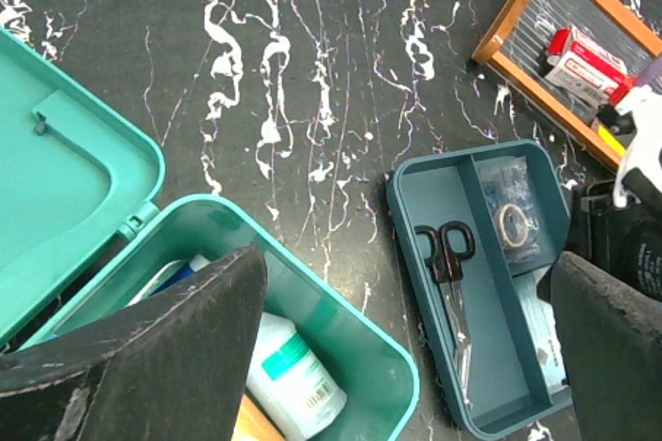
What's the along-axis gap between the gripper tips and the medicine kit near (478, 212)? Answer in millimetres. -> 214 mm in the pointing direction.
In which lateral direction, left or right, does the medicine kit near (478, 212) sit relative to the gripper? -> That's right.
